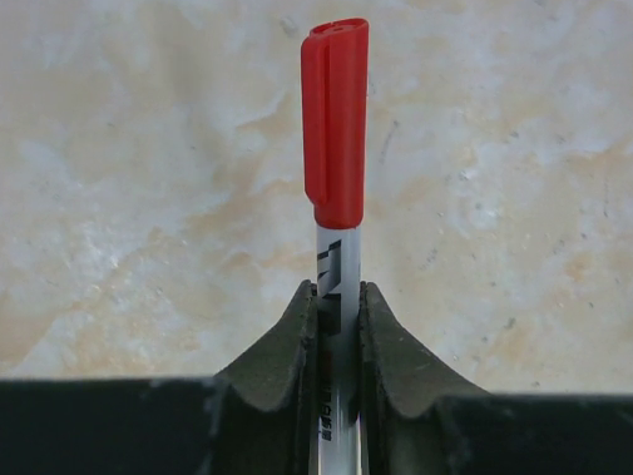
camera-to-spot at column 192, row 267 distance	0.216 m
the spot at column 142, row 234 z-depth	0.212 m
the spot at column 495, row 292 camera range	0.226 m
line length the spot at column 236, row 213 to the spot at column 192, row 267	0.031 m
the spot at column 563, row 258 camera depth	0.224 m
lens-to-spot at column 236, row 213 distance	0.211 m
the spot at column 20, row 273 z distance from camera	0.213 m
